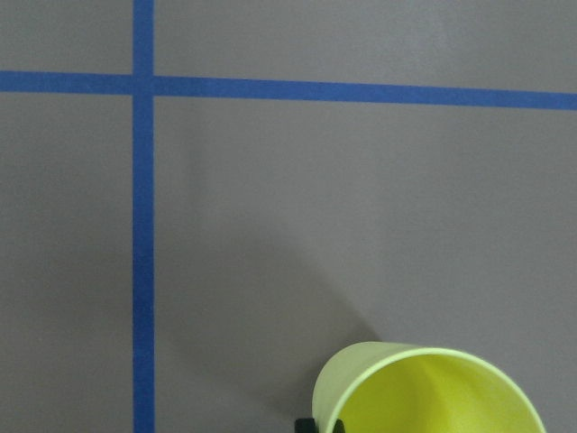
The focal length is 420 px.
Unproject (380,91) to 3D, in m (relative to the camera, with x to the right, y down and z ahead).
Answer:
(0.050, -0.069, 0.226)

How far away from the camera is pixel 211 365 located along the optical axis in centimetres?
20.9

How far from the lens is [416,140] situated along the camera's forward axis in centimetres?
22.9

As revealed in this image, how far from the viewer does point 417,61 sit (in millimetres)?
230

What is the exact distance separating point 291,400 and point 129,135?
0.511ft

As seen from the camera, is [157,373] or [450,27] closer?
[157,373]

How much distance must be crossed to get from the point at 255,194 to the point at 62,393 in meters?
0.132

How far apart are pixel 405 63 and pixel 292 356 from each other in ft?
0.550

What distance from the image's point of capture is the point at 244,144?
21.5 centimetres

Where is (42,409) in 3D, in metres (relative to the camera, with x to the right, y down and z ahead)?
(-0.116, 0.089, 0.196)

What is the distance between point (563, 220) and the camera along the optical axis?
0.790 ft

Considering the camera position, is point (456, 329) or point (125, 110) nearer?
point (125, 110)

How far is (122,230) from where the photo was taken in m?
0.205

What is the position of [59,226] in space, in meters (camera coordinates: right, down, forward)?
(-0.110, 0.004, 0.200)

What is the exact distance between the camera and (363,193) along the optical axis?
0.223 metres

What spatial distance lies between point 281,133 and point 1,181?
5.36 inches

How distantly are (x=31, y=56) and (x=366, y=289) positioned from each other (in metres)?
0.203

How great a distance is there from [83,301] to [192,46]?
5.38 inches

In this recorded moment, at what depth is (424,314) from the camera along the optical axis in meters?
0.226

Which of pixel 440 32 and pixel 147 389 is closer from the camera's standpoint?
pixel 147 389

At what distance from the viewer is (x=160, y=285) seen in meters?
0.205
